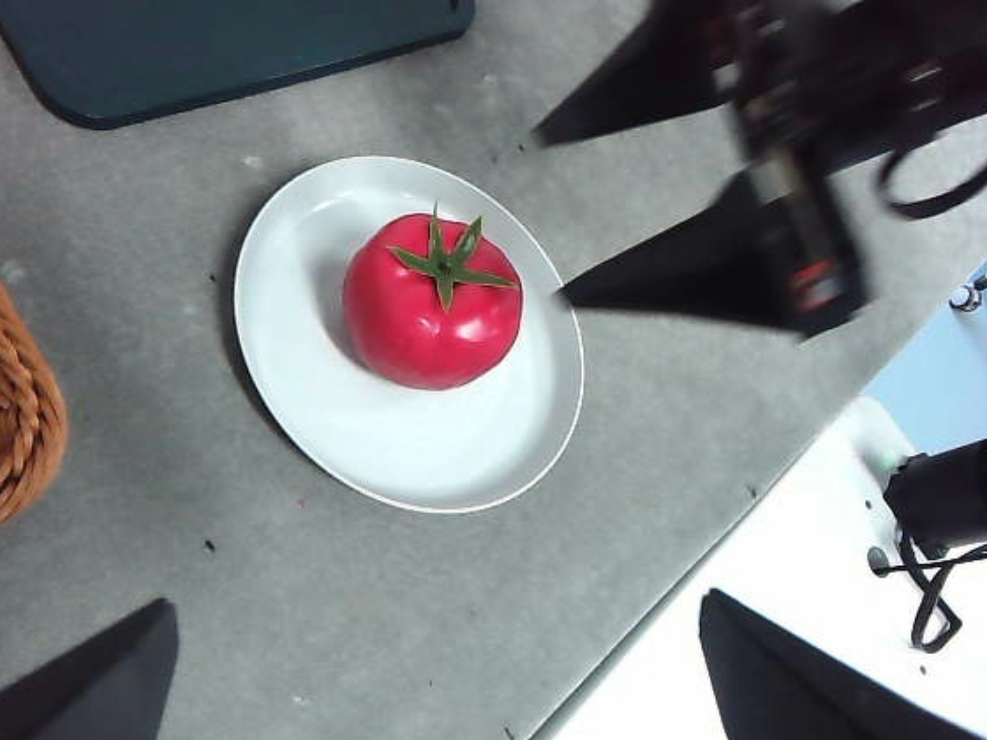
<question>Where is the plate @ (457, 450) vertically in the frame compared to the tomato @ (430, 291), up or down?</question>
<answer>down</answer>
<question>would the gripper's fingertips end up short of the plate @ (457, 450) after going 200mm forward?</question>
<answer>Yes.</answer>
